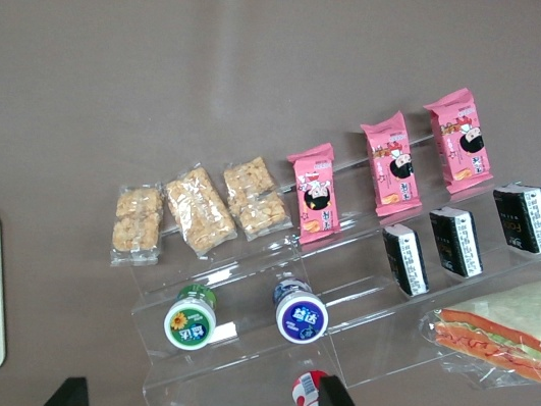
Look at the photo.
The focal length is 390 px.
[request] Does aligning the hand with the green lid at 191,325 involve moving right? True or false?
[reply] False.
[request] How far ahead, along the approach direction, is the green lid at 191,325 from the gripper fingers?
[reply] It's 26.6 cm.
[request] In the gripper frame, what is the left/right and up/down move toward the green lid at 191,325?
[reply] The gripper should go 3.6 cm left and 6.9 cm down.
